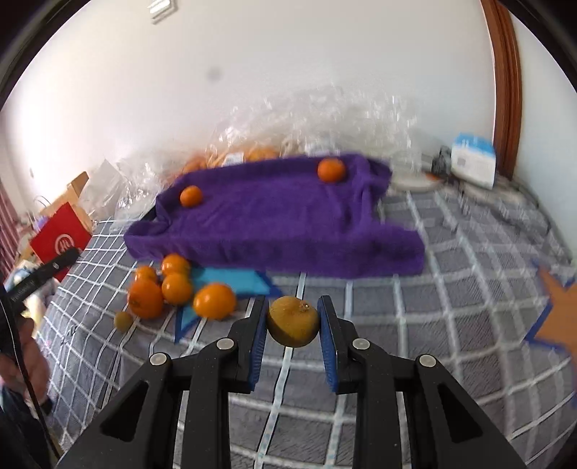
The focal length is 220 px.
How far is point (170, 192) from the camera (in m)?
0.347
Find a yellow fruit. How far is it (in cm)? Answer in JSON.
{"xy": [293, 321], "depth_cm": 9.2}
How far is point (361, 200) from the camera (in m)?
0.234
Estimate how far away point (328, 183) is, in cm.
31.8
